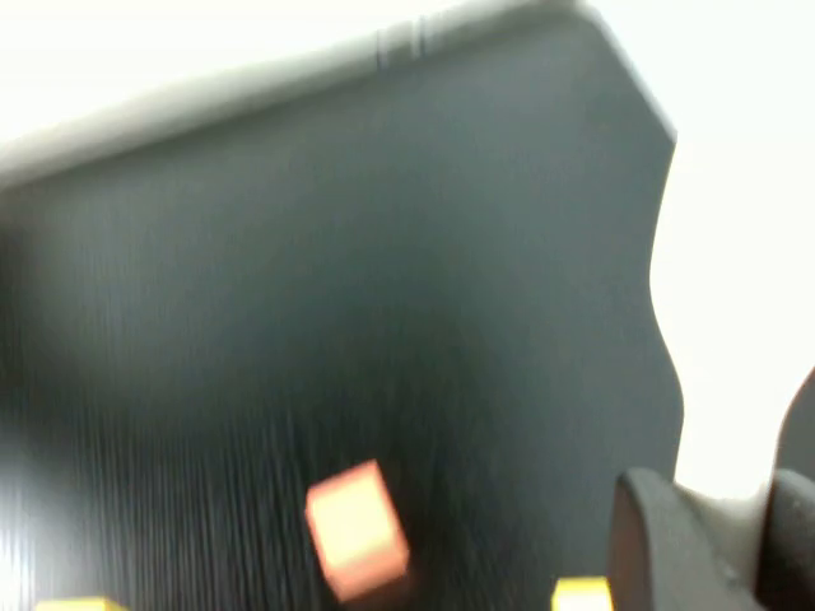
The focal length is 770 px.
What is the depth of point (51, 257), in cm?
54.4
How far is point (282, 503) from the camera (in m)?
0.421
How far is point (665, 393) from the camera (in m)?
0.427
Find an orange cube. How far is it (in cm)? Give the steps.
Position in the image: (361, 544)
Edge pixels: (316, 547), (396, 517)
Size in the image = √((396 - 316)² + (547 - 517)²) = 85 px
Real size ≈ 4.1 cm
Distance from the camera = focal length × real size / size in the image = 770 × 4.1 / 85 = 37.1 cm
